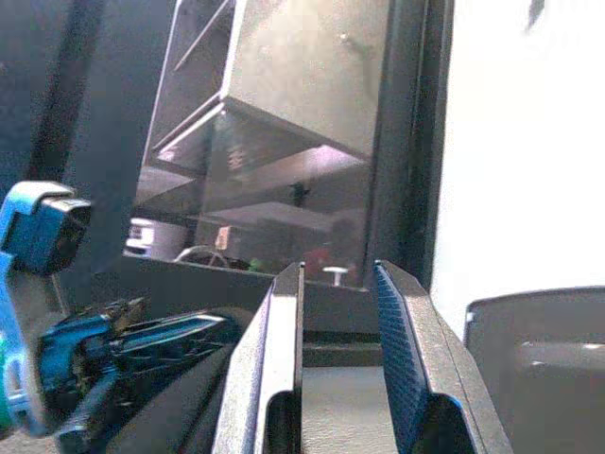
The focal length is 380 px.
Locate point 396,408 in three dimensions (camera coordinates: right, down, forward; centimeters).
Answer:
(1.9, 3.9, 7.9)

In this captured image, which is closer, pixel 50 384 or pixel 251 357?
pixel 251 357

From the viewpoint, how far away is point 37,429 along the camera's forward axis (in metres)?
0.163

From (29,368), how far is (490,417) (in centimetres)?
18.0

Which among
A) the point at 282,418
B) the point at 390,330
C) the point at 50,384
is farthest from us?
the point at 50,384

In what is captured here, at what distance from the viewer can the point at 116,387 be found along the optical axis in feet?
0.554

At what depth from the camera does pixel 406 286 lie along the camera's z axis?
89 millimetres

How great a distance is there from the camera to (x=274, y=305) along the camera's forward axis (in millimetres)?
81

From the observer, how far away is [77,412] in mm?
155

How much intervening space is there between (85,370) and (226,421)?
5.53 inches

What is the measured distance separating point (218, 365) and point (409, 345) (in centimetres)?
5.9

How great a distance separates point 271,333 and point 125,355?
0.422ft

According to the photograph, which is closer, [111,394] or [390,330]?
[390,330]

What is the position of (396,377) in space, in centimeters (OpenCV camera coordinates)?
(2.0, 3.3, 8.0)

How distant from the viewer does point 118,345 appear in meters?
0.173

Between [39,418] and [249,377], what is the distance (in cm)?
14.9

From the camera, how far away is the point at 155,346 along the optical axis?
0.175 m

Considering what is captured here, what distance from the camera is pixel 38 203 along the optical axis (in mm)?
165

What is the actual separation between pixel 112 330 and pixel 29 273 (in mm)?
43

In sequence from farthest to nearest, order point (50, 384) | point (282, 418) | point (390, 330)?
point (50, 384) > point (390, 330) > point (282, 418)

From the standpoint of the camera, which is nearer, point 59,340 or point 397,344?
point 397,344

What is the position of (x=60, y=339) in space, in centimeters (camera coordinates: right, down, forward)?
(-10.7, 5.2, 16.9)

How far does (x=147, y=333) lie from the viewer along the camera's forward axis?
7.09 inches
